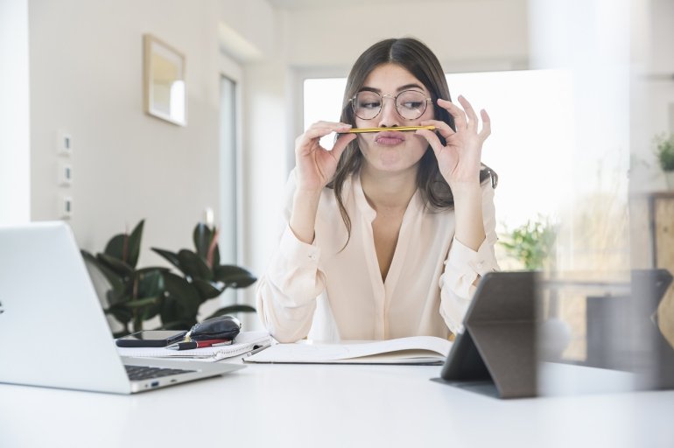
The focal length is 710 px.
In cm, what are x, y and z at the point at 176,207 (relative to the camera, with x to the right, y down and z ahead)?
(-83, -8, 364)

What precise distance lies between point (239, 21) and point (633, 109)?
441cm

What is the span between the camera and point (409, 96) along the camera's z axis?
1.58 meters

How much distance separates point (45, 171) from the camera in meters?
2.40

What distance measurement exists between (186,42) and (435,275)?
2599 millimetres

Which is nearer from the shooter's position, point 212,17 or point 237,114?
point 212,17

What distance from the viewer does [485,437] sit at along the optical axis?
0.60 meters

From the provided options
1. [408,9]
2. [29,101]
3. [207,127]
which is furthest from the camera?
[408,9]

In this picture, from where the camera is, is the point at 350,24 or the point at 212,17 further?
the point at 350,24

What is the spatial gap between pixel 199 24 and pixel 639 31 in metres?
3.77

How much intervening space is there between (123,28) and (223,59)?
1928mm

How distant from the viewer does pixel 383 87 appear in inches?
62.9

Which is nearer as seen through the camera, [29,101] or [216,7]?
[29,101]

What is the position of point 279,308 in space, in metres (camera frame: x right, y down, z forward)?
(-0.12, 0.18, 1.52)

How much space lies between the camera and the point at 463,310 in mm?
1447

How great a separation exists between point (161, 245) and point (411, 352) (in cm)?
252

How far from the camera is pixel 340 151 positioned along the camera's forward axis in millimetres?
1590

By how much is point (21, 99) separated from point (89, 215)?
1.83 ft

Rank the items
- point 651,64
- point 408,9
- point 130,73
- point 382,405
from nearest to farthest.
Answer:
point 651,64 < point 382,405 < point 130,73 < point 408,9

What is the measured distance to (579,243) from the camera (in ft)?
1.43

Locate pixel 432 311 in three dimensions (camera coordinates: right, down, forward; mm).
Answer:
(218, 198, 1604)

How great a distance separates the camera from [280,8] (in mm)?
5285

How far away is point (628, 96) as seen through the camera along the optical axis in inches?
16.0
